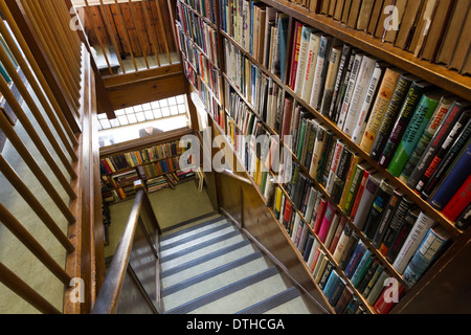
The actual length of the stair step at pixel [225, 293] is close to 0.7 metres.
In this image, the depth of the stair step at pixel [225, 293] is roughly 1.9 metres.
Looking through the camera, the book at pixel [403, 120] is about 0.8 metres away.
